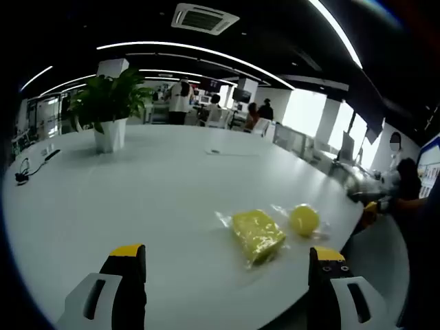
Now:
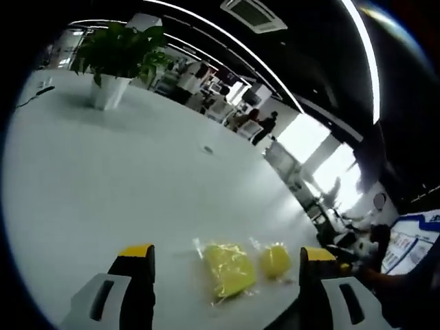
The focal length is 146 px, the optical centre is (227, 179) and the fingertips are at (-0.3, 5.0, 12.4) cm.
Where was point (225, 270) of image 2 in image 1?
[251, 233]
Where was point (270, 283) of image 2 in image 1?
[304, 240]
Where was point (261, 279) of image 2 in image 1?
[292, 236]
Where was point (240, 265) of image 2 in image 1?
[266, 226]
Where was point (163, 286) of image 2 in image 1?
[197, 261]
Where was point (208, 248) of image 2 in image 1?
[231, 218]
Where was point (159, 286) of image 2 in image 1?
[193, 260]
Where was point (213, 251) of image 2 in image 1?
[236, 219]
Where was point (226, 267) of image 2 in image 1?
[251, 231]
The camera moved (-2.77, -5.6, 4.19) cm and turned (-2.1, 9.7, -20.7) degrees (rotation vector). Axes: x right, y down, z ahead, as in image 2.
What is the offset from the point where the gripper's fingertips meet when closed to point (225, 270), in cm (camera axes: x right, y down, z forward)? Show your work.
Match in image 1: (251, 233)
Lens distortion: too large to triangulate
Depth by eye ≈ 18.7 cm
Right of the camera ≈ -0.4 cm
Down from the camera ≈ 13.5 cm
Offset = (right, down, depth) − fingertips = (-0.4, 13.5, 18.7) − (-0.3, 5.0, 12.4) = (-0.1, 8.5, 6.3) cm
If I closed now, would that point be between the fingertips? no
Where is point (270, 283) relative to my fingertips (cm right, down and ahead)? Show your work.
Match in image 1: (304, 240)
Lens distortion: too large to triangulate
Depth by eye ≈ 25.6 cm
Right of the camera ≈ 9.6 cm
Down from the camera ≈ 23.3 cm
Offset = (right, down, depth) − fingertips = (9.6, 23.3, 25.6) − (-0.3, 5.0, 12.4) = (9.9, 18.3, 13.2) cm
If I closed now, would that point be between the fingertips? no
